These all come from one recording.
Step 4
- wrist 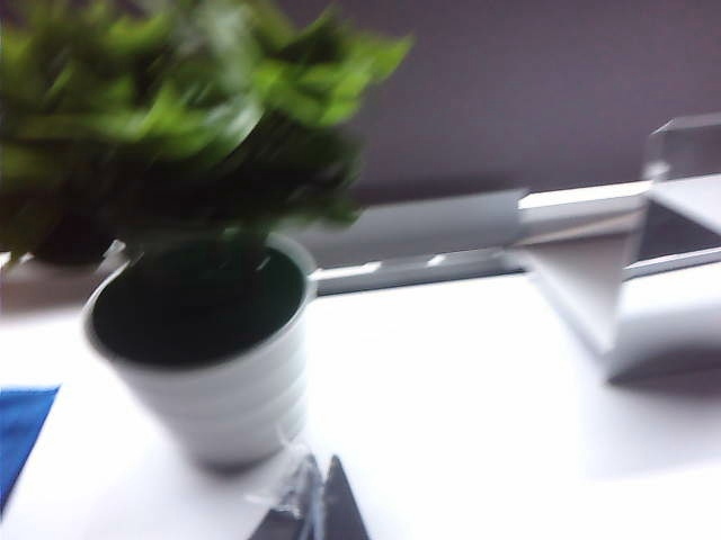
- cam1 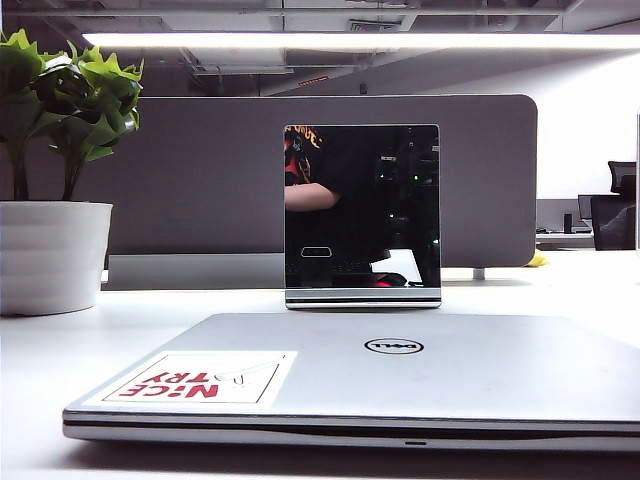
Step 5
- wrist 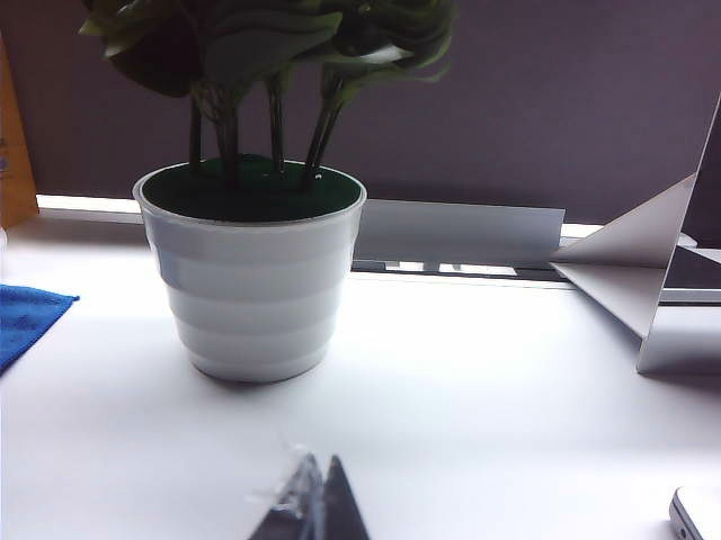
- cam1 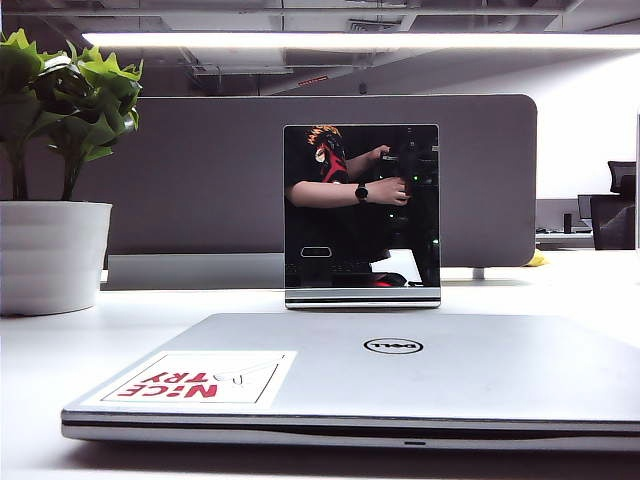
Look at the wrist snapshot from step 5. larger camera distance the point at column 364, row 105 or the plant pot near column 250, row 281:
The point at column 364, row 105.
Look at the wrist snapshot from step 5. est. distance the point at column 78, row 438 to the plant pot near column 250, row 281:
0.14 m.
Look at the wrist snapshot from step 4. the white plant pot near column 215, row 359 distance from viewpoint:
0.32 m.
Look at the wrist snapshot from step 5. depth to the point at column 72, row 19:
0.57 m.
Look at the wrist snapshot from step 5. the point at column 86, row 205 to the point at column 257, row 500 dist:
0.53 m.
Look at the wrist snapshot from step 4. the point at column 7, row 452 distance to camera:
0.42 m.
